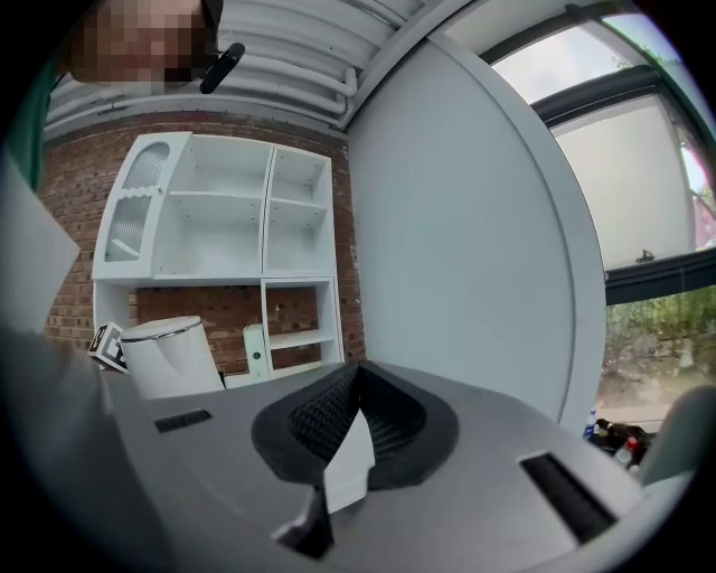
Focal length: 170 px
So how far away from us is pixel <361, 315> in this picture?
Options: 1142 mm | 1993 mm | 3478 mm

1142 mm

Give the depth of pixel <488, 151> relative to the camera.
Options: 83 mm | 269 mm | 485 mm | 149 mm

485 mm

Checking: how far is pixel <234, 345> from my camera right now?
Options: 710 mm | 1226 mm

710 mm

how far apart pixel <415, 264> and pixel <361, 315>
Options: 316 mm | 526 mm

526 mm

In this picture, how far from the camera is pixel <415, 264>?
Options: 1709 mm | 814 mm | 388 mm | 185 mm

814 mm

